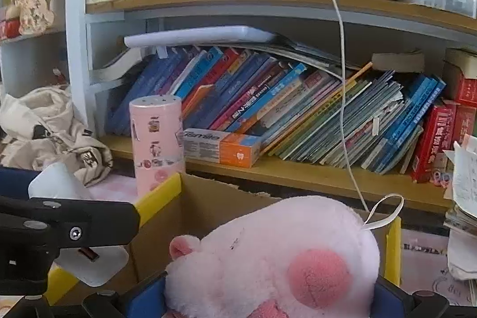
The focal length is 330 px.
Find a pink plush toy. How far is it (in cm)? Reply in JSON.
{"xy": [275, 278], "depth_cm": 10.6}
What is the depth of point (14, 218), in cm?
7.3
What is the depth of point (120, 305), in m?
0.092
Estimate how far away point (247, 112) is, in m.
0.588
